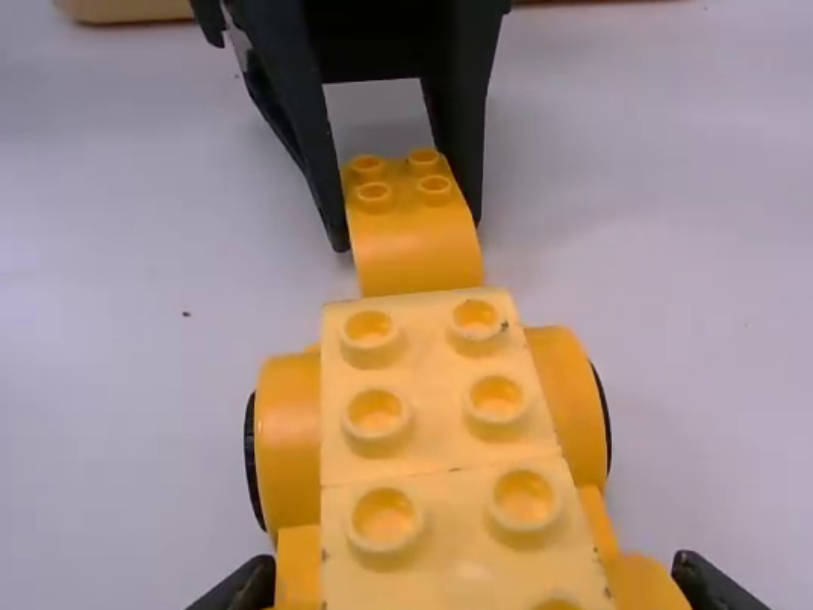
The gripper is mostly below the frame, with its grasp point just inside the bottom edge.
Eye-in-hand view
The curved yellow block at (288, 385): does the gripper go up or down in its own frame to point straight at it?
up

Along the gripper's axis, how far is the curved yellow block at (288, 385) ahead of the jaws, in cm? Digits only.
1.4

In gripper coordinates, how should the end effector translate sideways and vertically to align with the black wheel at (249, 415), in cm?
3.9 to the left, then 2.2 up

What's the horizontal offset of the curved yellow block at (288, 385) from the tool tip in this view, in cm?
3.1 to the left

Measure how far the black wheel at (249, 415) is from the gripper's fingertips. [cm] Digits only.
4.8

